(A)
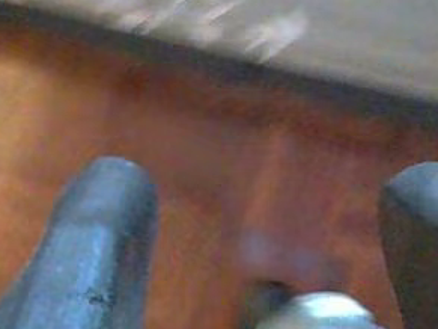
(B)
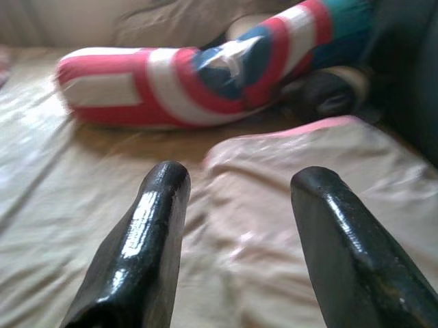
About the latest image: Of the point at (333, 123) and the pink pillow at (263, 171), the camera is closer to the pink pillow at (263, 171).
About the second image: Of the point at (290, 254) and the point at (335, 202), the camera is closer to the point at (335, 202).
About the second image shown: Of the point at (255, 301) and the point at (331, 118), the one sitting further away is the point at (331, 118).
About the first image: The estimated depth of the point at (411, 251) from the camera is 9.3 centimetres.
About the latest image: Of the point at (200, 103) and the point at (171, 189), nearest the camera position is the point at (171, 189).
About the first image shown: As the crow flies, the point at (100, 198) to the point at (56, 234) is 1.0 centimetres.
